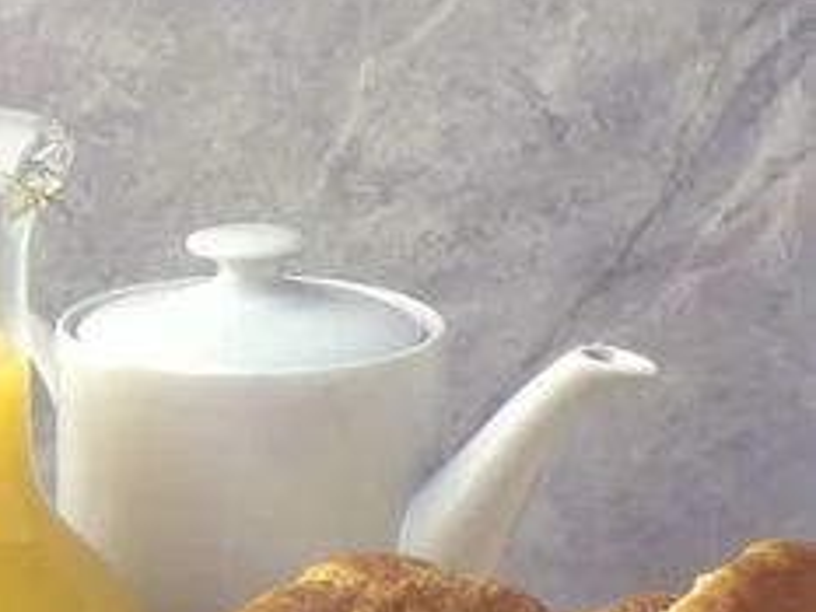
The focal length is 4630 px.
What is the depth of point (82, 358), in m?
1.31
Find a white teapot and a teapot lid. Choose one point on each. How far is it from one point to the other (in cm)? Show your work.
White teapot: pixel (278, 428), depth ≈ 129.1 cm
Teapot lid: pixel (246, 312), depth ≈ 130.7 cm
Difference in the image plane ≈ 3.5 cm
Depth difference = 130.7 - 129.1 = 1.6 cm
Distance = sqrt(difference in the image plane^2 + depth difference^2) = sqrt(3.5^2 + 1.6^2) = 3.8 cm
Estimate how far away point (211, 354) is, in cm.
129.6
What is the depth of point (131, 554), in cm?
132.6
